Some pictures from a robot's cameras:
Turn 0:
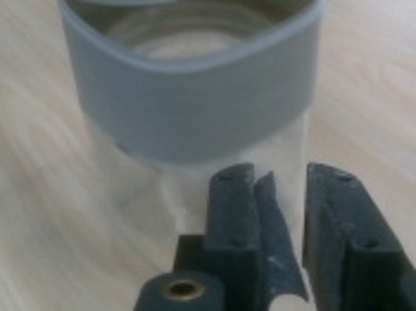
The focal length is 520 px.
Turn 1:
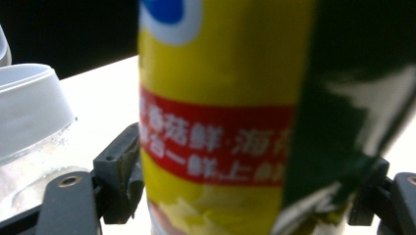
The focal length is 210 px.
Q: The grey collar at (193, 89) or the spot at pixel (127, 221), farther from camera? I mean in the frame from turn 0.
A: the spot at pixel (127, 221)
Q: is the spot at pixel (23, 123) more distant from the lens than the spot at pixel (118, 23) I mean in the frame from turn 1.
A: no
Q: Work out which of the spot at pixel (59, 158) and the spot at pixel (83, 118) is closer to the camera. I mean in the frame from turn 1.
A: the spot at pixel (59, 158)
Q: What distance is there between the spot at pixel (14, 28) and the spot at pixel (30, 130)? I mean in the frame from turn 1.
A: 66.4 centimeters
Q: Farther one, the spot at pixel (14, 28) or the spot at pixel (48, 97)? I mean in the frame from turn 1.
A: the spot at pixel (14, 28)
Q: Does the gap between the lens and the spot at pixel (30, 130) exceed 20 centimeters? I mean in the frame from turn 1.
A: no
